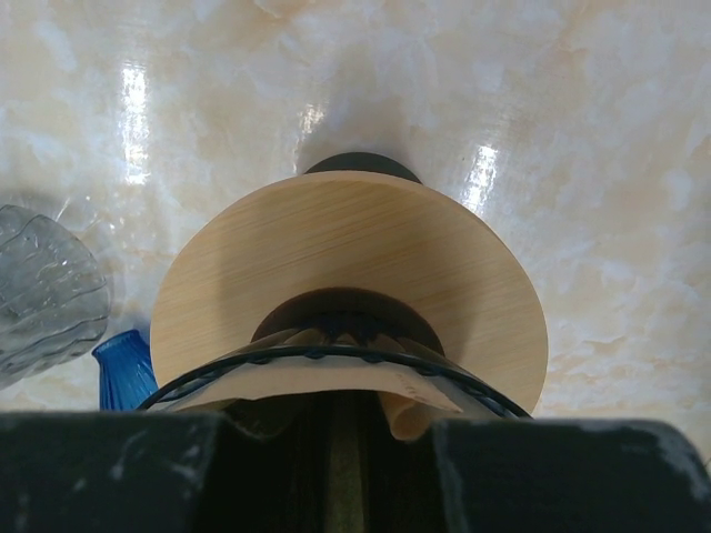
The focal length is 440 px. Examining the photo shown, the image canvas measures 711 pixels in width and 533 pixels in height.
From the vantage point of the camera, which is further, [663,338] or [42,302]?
[663,338]

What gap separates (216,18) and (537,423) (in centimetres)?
24.8

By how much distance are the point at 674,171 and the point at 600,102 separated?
61 mm

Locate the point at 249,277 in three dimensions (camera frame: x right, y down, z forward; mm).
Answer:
(-31, 2, 127)

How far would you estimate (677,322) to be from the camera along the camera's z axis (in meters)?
0.282

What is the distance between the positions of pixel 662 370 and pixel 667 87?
0.614 feet

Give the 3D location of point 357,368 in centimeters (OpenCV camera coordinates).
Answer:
(0.0, 2.0, 8.7)

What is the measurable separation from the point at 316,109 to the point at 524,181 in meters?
0.125

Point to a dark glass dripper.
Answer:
(334, 353)

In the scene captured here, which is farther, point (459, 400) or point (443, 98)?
point (443, 98)

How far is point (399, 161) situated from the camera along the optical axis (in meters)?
0.247

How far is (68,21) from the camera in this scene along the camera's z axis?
0.223 metres

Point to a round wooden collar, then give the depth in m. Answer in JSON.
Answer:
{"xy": [346, 245], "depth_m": 0.121}

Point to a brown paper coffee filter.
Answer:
(383, 379)

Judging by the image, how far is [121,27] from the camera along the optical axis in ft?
0.733

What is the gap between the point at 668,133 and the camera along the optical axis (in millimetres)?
234

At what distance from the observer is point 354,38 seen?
22.1 cm

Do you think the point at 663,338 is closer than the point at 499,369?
No

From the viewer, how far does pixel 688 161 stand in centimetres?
24.0

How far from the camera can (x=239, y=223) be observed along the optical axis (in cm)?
12.1
